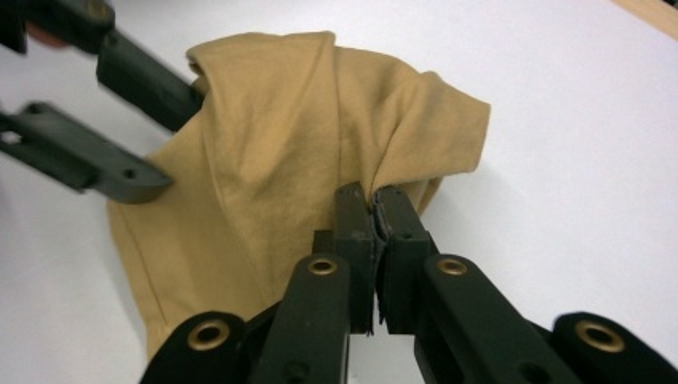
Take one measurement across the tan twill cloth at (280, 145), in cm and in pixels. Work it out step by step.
Physical size ≈ 15.0 cm
Edges: (118, 248), (406, 66)
Size in pixels = √((406 - 118)² + (248 - 66)²) = 341 px
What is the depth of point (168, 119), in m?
0.141
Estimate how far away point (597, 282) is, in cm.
17.7
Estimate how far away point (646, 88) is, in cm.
24.9
